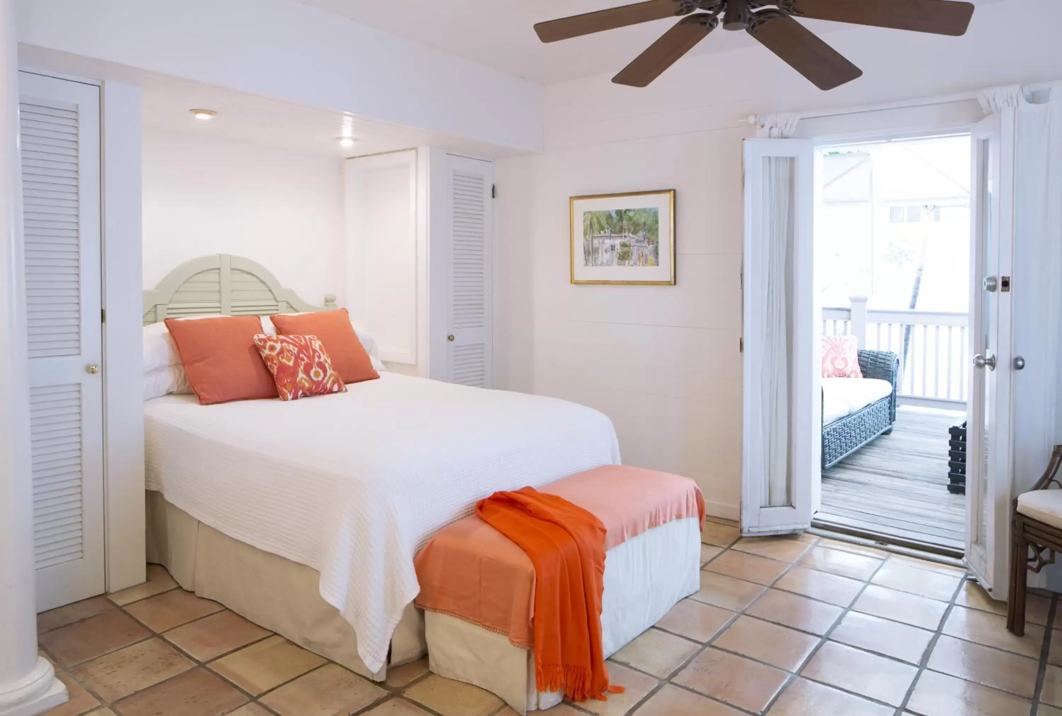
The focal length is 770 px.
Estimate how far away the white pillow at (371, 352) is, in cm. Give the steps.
Edge pixels: (354, 326), (378, 372)
Actual size ≈ 30.8 cm
Apparent size = √((378 − 354)² + (372 − 326)²) = 52 px
Depth = focal length × actual size ÷ apparent size = 770 × 30.8 ÷ 52 = 456.1 cm
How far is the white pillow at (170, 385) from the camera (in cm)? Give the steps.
Edge pixels: (143, 397), (191, 390)
Actual size ≈ 22.7 cm
Apparent size = √((191 − 143)² + (397 − 390)²) = 49 px
Depth = focal length × actual size ÷ apparent size = 770 × 22.7 ÷ 49 = 356.7 cm
